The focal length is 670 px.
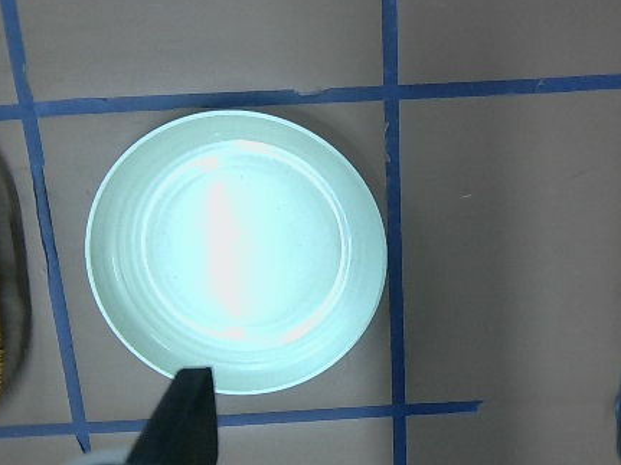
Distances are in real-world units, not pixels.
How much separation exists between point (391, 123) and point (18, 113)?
24.5 centimetres

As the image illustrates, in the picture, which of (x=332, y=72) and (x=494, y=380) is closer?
(x=332, y=72)

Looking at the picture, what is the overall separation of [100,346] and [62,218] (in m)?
0.10

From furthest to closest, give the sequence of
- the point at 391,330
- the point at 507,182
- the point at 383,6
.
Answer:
the point at 391,330, the point at 507,182, the point at 383,6

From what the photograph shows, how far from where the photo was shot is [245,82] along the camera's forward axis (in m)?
0.44

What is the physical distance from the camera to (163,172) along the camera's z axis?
1.485 feet

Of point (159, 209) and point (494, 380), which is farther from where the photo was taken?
point (494, 380)

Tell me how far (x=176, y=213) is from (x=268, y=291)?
82 millimetres

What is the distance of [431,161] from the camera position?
17.85 inches

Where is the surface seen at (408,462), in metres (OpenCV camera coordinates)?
(0.076, 0.178, 0.520)

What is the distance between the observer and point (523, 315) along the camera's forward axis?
482 mm

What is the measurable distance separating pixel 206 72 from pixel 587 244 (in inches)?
11.29

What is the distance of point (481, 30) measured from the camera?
42.8 centimetres

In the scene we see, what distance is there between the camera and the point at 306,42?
43.5 cm

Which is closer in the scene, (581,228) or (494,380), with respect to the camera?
(581,228)

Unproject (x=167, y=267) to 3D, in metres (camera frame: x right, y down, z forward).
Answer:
(-0.097, 0.024, 0.474)

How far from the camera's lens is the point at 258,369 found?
1.592 feet

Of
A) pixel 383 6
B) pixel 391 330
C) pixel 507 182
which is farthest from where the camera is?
pixel 391 330

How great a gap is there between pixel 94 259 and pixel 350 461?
0.797ft

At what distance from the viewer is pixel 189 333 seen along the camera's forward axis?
0.48m

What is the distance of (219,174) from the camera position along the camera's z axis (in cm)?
45.5

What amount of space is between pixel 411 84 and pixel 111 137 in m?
0.20

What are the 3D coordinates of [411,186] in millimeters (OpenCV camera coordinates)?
(69, -32, 458)
